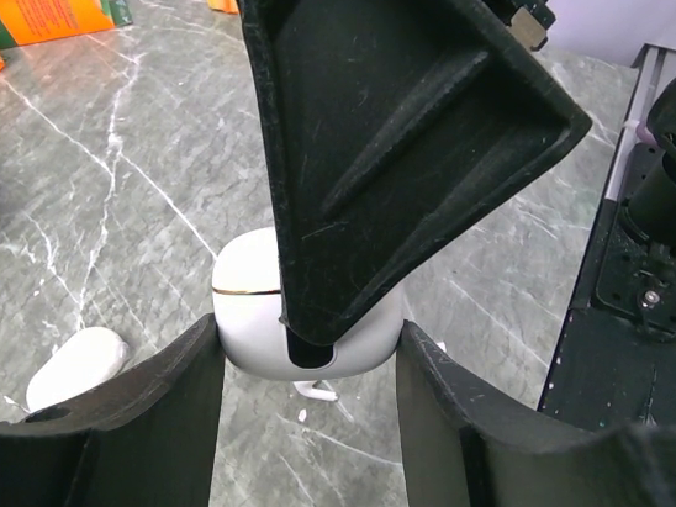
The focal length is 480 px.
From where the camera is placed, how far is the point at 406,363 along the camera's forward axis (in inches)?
4.91

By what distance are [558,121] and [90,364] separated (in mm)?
309

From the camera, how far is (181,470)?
98mm

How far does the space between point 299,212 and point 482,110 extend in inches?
1.69

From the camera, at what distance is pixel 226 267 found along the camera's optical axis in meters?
0.130

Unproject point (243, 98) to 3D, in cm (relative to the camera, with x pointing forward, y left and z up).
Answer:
(50.8, 9.8, 16.2)

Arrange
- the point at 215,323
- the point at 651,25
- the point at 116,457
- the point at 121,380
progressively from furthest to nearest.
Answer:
the point at 651,25 → the point at 215,323 → the point at 121,380 → the point at 116,457

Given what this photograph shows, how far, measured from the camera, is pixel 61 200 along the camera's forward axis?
1.381 feet

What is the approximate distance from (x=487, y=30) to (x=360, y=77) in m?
0.024

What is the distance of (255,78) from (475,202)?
0.050m

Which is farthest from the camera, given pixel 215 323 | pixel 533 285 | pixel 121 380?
pixel 533 285

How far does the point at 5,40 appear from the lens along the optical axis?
0.556 metres

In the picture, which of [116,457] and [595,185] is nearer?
[116,457]

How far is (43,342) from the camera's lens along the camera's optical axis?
1.111ft

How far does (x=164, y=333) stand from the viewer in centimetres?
34.3

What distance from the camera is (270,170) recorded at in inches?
3.95

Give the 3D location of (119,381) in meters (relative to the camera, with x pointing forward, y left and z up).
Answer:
(0.092, 0.043, -0.025)

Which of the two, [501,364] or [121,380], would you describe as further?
[501,364]

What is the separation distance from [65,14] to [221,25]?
6.87 inches

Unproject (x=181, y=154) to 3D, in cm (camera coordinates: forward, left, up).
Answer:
(45.6, 14.7, 9.2)

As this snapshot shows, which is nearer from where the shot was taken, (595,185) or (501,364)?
(501,364)

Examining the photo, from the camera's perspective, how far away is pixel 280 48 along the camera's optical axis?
0.090m

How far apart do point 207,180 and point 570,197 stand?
32.2 cm
